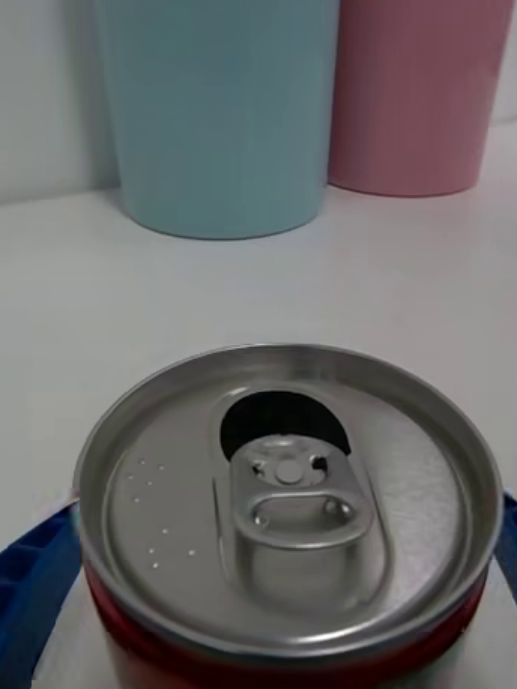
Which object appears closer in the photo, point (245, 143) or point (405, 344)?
point (405, 344)

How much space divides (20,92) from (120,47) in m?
0.118

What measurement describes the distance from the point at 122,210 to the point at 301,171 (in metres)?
0.140

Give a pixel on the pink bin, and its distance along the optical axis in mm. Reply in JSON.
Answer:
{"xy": [426, 29], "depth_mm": 397}

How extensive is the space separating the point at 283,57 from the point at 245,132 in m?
0.048

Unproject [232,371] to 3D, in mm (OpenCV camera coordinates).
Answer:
(-4, 4, 94)

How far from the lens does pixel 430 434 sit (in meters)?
0.083

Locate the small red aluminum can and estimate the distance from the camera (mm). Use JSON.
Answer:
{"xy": [287, 539], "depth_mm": 68}

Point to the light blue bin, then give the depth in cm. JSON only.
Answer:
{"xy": [215, 44], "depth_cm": 33.1}

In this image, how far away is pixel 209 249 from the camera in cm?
38.4

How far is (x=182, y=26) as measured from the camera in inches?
12.86

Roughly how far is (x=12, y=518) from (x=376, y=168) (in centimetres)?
36.7

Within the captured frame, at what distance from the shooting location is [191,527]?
7.0cm

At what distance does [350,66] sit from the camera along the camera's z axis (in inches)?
16.74

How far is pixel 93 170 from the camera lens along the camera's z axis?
478 mm

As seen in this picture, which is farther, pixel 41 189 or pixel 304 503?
pixel 41 189

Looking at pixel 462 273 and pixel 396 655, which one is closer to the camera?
pixel 396 655

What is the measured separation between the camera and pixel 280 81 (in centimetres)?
35.1

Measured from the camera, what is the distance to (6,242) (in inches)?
15.64

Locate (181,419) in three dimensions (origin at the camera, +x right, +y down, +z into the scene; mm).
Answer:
(-11, 11, 86)
